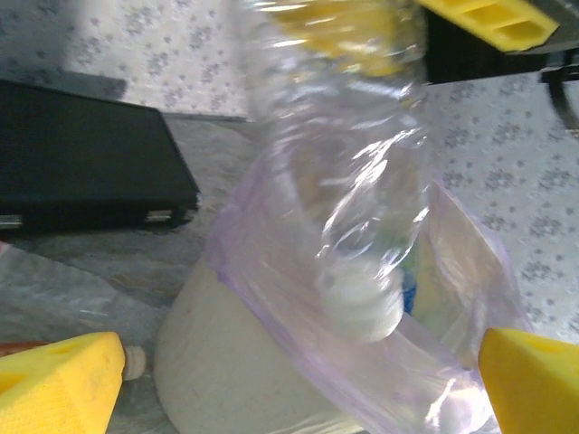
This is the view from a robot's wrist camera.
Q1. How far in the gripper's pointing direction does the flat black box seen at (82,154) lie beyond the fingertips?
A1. Something like 0.357 m.

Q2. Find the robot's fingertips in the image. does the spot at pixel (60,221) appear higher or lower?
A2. The spot at pixel (60,221) is higher in the image.

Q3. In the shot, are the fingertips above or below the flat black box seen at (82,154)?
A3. The fingertips appear below the flat black box seen at (82,154) in the shot.

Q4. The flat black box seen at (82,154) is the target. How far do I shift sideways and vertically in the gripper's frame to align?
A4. It's 0.268 m to the left and 0.046 m down.

